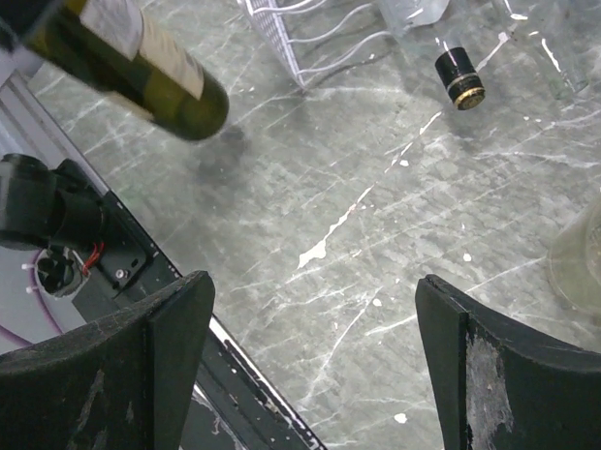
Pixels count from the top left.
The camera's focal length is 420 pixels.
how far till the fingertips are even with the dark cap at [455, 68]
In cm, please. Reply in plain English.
In the pointing direction, the distance still to close between the jaws and the dark cap at [455, 68] is 26.3 cm.
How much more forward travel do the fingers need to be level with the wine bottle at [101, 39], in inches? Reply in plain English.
Moving straight along its axis, the tool tip reaches the level of the wine bottle at [101, 39] after 7.2 in.
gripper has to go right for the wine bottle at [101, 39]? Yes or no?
no
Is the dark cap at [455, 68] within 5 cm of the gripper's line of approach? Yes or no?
no
